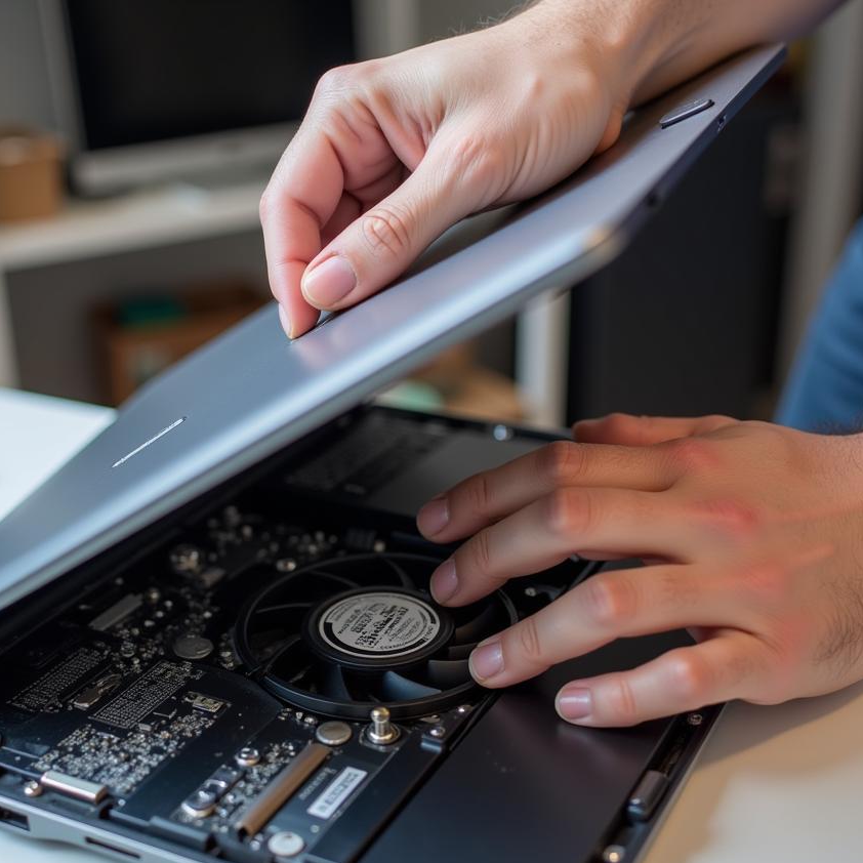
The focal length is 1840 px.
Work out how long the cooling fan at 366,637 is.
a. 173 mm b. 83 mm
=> b
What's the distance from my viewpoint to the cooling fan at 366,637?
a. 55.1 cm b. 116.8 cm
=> a
